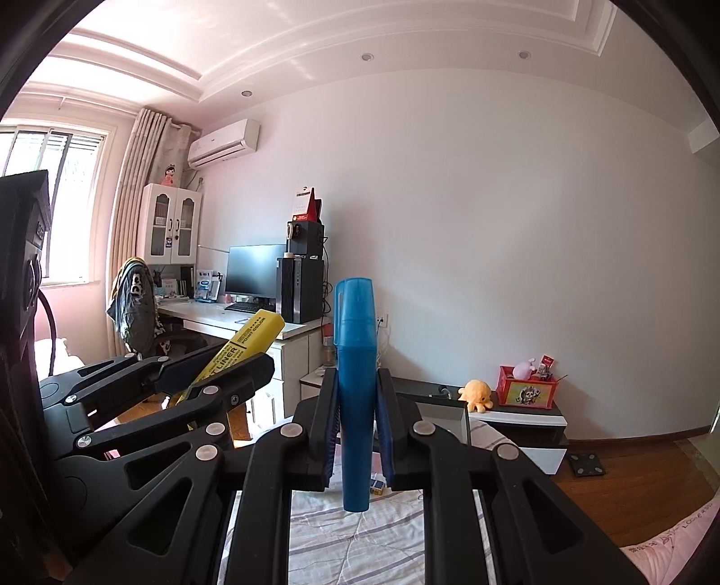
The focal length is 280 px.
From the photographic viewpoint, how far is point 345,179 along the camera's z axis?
5.636ft

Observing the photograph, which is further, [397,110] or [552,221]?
[397,110]

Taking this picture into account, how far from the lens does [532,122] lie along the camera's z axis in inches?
48.11

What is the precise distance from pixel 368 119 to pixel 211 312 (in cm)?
173.5

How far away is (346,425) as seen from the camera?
105 millimetres

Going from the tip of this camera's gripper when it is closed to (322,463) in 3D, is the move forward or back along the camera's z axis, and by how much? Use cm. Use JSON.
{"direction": "back", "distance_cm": 6.0}

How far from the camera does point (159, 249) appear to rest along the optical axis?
1.906 m

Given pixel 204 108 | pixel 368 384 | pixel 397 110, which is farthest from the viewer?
pixel 204 108

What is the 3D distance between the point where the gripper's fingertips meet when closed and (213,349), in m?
0.086

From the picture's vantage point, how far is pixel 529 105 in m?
1.203

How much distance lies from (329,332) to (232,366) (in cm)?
159.2

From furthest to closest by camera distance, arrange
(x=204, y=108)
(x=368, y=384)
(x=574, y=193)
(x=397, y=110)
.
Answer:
(x=204, y=108) > (x=397, y=110) > (x=574, y=193) > (x=368, y=384)

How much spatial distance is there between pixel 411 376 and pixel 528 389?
0.724 metres

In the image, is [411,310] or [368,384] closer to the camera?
[368,384]

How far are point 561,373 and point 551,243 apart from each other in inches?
31.09

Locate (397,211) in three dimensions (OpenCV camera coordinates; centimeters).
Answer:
(26.0, -59.1, 161.8)

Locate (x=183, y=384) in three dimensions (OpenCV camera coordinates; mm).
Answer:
(-93, 41, 127)

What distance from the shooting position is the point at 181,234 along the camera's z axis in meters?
2.103

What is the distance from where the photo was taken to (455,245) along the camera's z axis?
4.966ft

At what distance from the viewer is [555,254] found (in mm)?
1296

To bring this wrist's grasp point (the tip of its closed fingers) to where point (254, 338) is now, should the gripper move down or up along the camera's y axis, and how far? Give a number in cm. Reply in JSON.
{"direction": "up", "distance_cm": 2.0}

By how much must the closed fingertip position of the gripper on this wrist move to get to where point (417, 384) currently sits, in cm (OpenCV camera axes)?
(37.4, 42.0, 145.1)

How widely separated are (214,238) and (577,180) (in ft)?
9.316

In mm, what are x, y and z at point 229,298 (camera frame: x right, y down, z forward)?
(-1016, -79, 2099)

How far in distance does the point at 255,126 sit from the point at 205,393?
8.275 ft

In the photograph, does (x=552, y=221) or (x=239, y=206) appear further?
(x=239, y=206)

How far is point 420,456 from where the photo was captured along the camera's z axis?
0.071 meters
